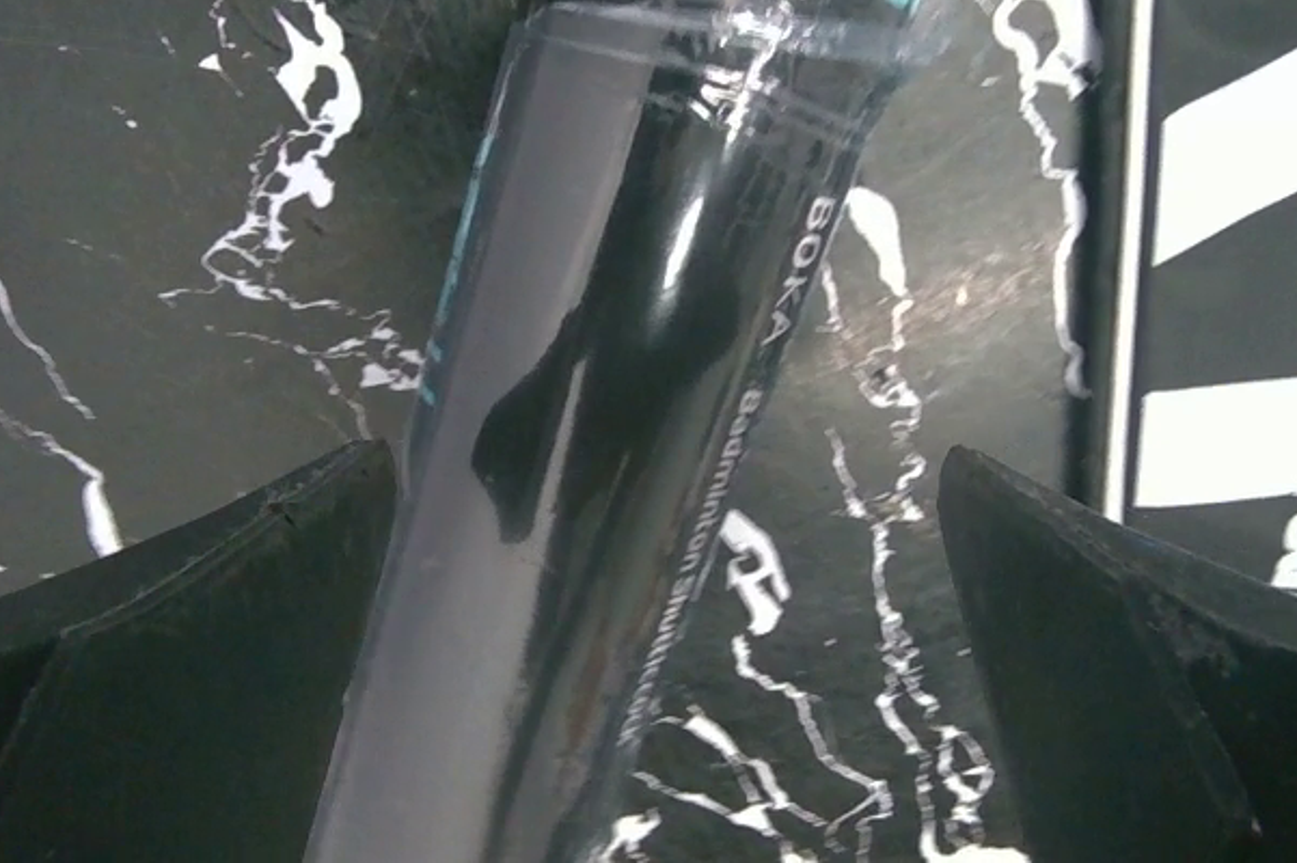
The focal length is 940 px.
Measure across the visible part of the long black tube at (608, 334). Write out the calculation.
Physical size ≈ 5.8 cm
Edge pixels: (448, 281), (769, 388)
Size in pixels = √((769 - 448)² + (388 - 281)²) = 338 px
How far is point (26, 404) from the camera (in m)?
0.216
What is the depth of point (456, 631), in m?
0.165
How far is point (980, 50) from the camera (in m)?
0.199
